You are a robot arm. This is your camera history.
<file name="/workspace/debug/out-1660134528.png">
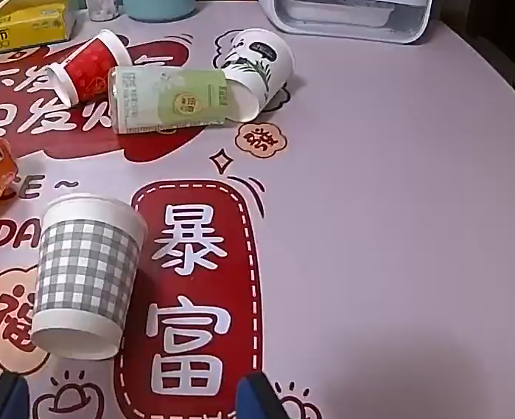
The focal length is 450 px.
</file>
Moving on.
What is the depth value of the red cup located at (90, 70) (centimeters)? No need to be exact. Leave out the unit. 43
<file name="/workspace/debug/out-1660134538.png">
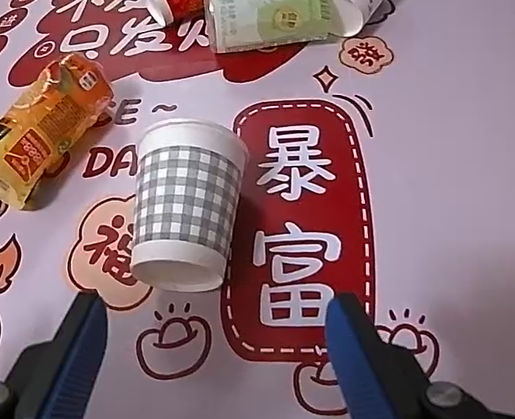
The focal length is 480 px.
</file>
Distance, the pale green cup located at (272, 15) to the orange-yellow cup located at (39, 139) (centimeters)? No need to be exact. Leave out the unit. 22
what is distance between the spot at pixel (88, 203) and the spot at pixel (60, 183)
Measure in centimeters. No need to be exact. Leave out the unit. 4
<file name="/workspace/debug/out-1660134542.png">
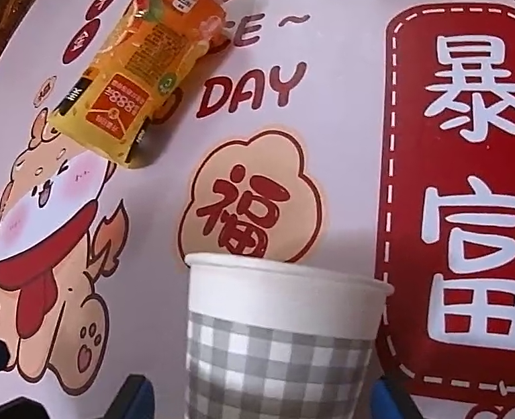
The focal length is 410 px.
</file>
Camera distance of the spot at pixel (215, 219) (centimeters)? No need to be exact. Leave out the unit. 21
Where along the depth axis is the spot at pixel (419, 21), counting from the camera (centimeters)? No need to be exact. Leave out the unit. 21
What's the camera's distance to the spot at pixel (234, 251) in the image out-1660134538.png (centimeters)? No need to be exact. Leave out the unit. 30
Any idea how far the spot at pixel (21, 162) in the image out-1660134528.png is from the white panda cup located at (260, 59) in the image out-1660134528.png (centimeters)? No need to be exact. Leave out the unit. 25
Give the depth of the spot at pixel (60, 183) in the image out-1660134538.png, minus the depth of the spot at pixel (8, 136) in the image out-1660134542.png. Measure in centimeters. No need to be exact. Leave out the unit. -5
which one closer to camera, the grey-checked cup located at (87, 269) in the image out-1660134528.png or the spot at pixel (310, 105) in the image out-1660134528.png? grey-checked cup located at (87, 269) in the image out-1660134528.png
